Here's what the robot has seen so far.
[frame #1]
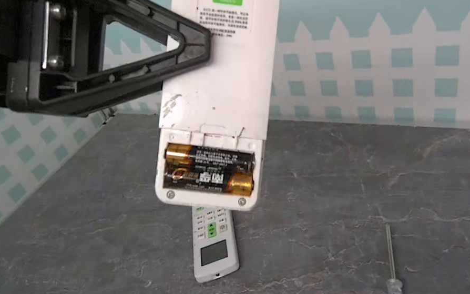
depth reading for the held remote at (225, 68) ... 0.176 meters.
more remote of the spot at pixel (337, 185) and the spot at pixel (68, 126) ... The spot at pixel (68, 126).
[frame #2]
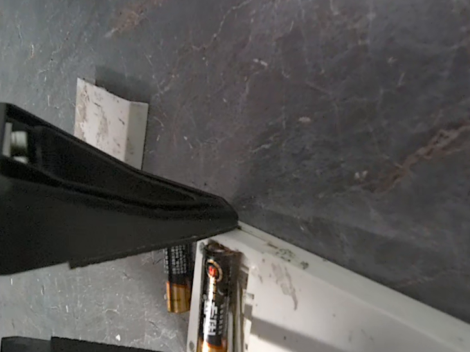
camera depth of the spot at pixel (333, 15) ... 0.123 meters.
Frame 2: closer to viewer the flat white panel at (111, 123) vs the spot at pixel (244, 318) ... The spot at pixel (244, 318).
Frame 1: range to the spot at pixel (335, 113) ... 0.627 meters.
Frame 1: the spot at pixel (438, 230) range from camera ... 0.393 meters.
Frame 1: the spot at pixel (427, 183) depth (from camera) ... 0.442 meters.
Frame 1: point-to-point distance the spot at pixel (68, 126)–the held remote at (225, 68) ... 0.803 meters.
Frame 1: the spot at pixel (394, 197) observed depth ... 0.443 meters.
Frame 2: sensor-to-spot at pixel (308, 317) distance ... 0.118 meters.
